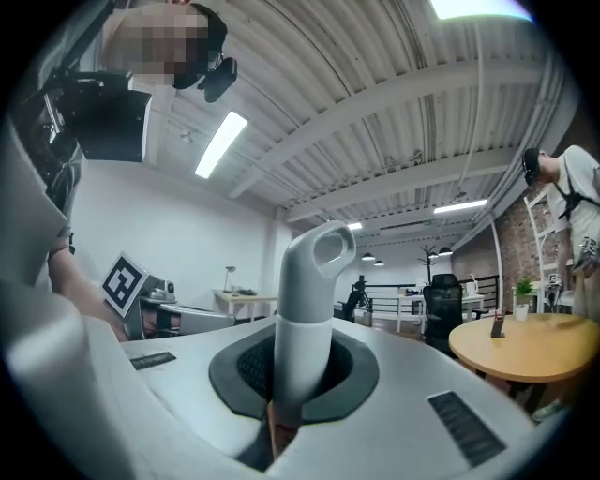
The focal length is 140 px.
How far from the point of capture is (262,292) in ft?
13.668

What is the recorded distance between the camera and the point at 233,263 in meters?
3.543

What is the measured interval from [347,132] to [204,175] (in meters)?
2.538

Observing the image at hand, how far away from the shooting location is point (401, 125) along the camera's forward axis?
1.564m

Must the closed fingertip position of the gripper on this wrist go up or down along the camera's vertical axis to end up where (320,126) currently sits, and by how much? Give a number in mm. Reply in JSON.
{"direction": "up", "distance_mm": 1676}

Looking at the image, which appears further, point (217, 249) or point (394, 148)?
point (217, 249)

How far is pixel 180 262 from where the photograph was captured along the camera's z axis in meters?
2.533

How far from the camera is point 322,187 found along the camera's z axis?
351.8cm

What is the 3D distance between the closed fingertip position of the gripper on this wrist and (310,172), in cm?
335.4

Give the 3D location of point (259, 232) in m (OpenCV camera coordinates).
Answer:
(-1.198, -0.231, 4.276)

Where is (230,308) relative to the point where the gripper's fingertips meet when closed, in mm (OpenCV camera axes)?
(-1168, 1139, 2066)

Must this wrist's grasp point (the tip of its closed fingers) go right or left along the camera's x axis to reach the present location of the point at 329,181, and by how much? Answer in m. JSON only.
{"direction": "right", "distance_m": 0.787}

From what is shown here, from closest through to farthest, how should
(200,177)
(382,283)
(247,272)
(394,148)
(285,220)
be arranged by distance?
(394,148), (200,177), (247,272), (285,220), (382,283)

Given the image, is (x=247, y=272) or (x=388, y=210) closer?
(x=247, y=272)

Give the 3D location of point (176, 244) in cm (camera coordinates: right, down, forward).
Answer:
(-262.2, 8.2, 250.2)

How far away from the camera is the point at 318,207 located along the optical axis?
3905mm

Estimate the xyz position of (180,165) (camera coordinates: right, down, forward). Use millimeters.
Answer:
(-2776, -1776, 2527)

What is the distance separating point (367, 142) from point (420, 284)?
363.9cm

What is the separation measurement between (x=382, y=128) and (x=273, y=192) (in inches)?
121.45

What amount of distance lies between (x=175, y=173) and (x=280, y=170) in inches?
97.86

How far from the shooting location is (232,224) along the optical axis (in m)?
3.588

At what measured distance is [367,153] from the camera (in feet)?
7.512

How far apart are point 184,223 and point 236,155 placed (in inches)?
74.85

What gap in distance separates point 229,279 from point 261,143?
3.229 meters

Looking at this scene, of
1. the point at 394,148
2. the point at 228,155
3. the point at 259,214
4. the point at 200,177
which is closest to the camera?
the point at 394,148

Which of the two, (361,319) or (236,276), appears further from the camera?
(361,319)

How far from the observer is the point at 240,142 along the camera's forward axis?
222.4 cm
